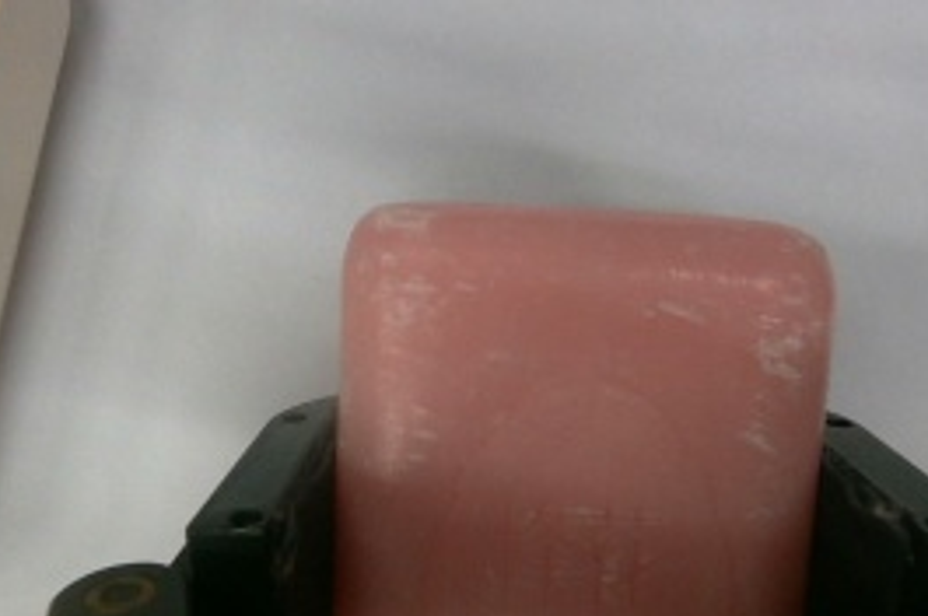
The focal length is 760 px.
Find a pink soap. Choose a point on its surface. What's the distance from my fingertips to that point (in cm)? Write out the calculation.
Where the fingertips would meet: pixel (538, 463), depth ≈ 11.2 cm
Pink soap: pixel (590, 348), depth ≈ 6.6 cm
Forward = object depth - fingertip depth = 6.6 - 11.2 = -4.6 cm
Right of the fingertips ≈ 0.1 cm
Down from the fingertips ≈ -1.3 cm
Total distance = √(forward² + right² + down²) = √((-4.6)² + 0.1² + (-1.3)²) = 4.8 cm
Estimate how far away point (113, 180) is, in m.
0.140
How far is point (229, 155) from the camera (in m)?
0.139
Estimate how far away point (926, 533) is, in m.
0.063
